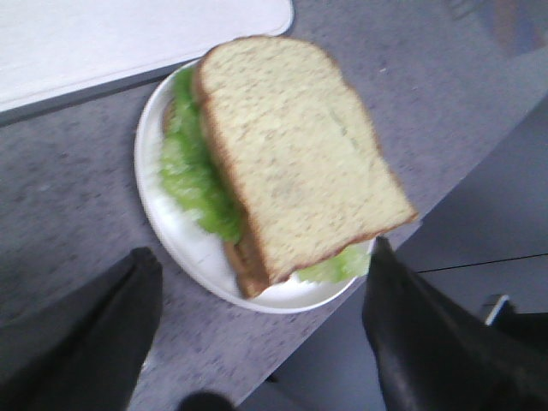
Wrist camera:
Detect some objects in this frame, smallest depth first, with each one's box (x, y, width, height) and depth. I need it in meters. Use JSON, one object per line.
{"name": "sandwich", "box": [161, 36, 256, 262], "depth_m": 0.233}
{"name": "white cutting board", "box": [0, 0, 293, 112], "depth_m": 0.241}
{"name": "white plate", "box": [134, 71, 220, 242], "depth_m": 0.254}

